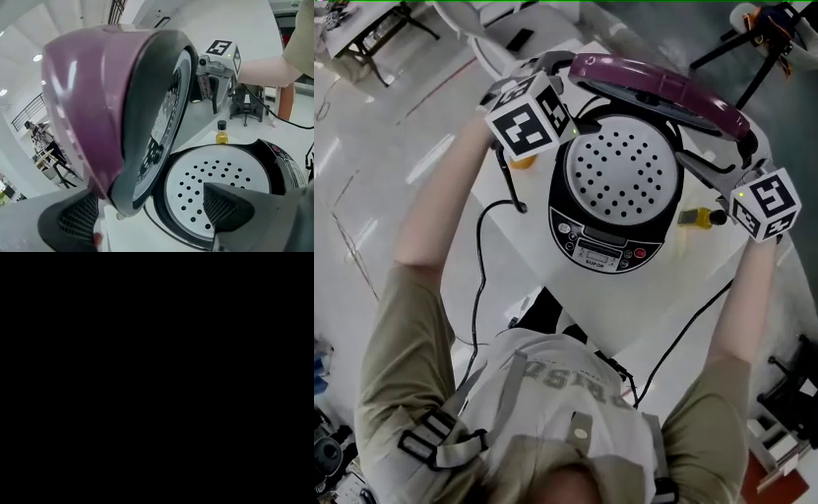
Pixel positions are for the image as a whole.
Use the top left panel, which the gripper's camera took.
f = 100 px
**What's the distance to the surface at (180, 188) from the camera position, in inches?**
Around 9.0 inches.

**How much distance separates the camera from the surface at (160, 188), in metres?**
Around 0.208 metres.

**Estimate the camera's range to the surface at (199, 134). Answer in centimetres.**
143.4 centimetres.

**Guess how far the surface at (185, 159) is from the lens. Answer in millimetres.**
It's 271 millimetres away.

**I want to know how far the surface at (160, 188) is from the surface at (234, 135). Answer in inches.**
Roughly 70.4 inches in a straight line.

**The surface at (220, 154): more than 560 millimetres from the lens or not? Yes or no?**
no

